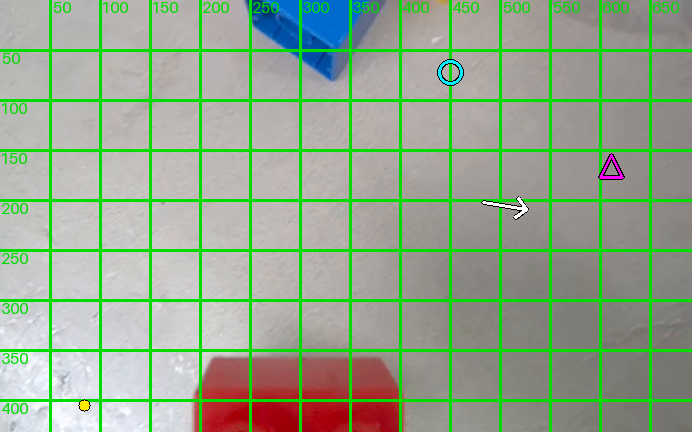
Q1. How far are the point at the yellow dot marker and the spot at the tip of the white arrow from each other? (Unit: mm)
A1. The distance is about 150 mm.

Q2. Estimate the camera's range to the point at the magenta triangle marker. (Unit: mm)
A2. 187 mm.

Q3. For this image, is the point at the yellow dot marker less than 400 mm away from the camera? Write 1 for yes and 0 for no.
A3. 1

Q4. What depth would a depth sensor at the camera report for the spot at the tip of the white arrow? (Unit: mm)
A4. Around 185 mm.

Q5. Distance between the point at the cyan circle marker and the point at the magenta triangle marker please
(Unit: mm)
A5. About 57 mm, straight-line.

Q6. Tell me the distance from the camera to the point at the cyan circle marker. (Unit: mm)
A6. About 186 mm.

